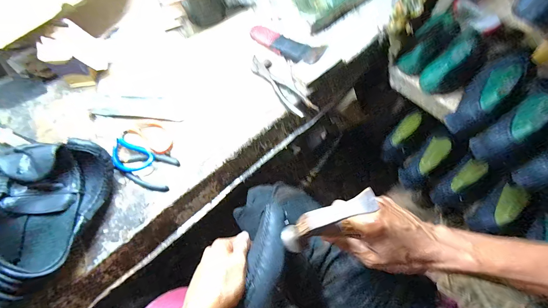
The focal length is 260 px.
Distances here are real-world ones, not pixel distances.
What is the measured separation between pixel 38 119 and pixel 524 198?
110.0 centimetres

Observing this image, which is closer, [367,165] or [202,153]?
[202,153]

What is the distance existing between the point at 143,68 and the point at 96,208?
32.8 centimetres

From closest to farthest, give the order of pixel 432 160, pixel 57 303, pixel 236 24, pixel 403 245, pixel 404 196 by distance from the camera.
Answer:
pixel 403 245
pixel 57 303
pixel 236 24
pixel 432 160
pixel 404 196

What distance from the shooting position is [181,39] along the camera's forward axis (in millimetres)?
615

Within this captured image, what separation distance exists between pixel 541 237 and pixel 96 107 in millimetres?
1064

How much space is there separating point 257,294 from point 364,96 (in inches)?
33.78

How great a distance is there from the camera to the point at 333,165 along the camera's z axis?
3.505ft

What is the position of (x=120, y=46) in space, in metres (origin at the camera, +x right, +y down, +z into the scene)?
(-0.347, -0.243, 0.580)

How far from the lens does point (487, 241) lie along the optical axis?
0.302 meters

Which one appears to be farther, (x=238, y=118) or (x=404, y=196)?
(x=404, y=196)

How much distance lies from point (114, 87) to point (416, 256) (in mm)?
629

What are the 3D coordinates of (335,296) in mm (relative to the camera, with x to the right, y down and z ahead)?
(93, 215, 386)

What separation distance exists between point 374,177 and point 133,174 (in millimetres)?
856

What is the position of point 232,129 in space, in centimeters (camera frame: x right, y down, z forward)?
(-8.1, -4.7, 50.3)

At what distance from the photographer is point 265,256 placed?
13.69 inches

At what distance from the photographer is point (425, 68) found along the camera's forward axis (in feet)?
1.993

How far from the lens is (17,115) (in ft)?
1.745

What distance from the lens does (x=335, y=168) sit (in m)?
1.066

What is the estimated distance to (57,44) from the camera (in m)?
0.505

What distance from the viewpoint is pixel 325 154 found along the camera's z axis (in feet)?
3.516

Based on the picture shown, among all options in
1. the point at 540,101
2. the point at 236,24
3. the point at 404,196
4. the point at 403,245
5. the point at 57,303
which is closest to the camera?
the point at 403,245

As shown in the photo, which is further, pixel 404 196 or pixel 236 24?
pixel 404 196
